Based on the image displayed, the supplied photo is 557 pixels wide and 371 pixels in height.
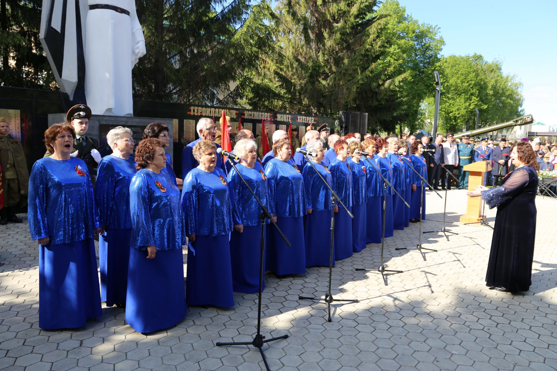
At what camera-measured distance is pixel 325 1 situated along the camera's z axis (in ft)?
79.6

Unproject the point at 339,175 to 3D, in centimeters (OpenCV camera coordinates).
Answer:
(100, -16, 675)

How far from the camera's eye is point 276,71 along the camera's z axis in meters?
22.4

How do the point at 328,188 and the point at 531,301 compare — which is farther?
the point at 328,188

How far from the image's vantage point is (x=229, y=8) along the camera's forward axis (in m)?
17.0

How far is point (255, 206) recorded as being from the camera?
5254 mm

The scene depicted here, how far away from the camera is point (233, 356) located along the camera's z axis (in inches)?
147

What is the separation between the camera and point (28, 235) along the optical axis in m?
7.79

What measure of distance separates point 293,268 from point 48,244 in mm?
3212

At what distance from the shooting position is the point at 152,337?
4047mm

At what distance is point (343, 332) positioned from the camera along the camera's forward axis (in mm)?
4289

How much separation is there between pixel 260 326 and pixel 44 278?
2.18 metres

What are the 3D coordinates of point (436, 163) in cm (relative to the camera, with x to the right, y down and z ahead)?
(613, -84, 1603)

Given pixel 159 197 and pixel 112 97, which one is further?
pixel 112 97

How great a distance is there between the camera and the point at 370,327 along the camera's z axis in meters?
4.43

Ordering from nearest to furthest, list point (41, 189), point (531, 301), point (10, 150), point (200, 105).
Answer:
point (41, 189)
point (531, 301)
point (10, 150)
point (200, 105)

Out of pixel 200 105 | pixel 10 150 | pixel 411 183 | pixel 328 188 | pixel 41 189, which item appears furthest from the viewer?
pixel 200 105

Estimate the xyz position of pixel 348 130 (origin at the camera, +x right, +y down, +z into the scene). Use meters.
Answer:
(2.99, -2.33, 17.59)

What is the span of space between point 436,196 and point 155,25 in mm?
12110

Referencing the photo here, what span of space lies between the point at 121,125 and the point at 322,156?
507 centimetres

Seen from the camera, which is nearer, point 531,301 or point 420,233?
point 531,301

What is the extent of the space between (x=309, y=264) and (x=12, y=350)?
157 inches

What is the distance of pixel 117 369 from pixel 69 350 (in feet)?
2.04
